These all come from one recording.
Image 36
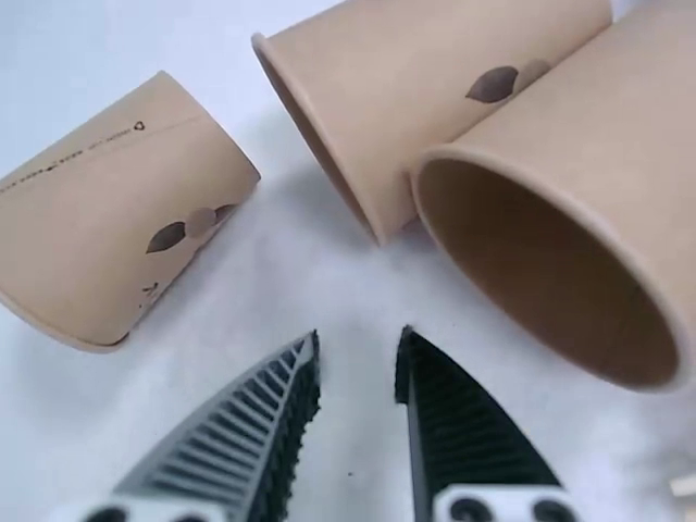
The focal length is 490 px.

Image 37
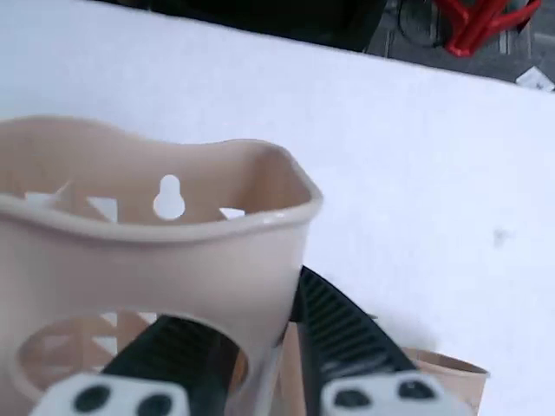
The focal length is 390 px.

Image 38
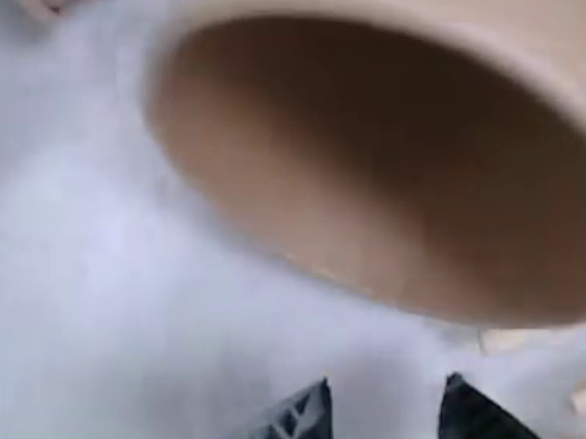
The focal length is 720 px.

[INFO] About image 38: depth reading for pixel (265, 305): 5.5 in
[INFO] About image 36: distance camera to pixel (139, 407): 7.1 in
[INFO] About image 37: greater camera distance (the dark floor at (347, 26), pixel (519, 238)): the dark floor at (347, 26)
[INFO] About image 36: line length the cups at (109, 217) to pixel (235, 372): 2.5 in
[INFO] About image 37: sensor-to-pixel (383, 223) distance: 13.4 in
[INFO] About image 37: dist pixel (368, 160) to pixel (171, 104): 7.5 in
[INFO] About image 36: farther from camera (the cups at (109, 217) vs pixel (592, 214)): the cups at (109, 217)
